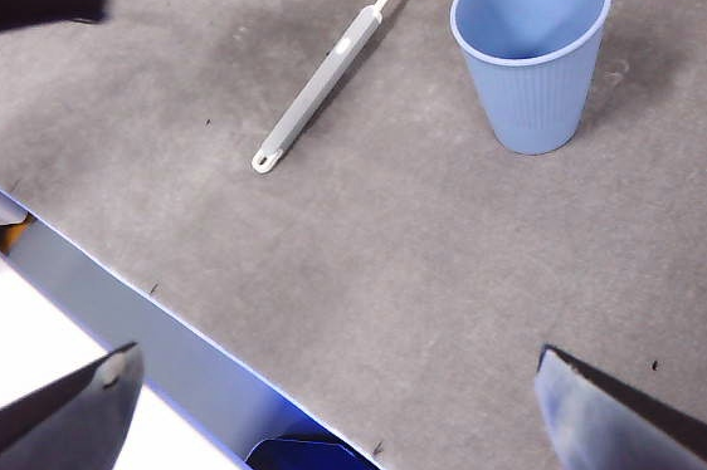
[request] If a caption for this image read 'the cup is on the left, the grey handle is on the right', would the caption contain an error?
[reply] yes
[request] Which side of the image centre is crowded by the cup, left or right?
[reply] right
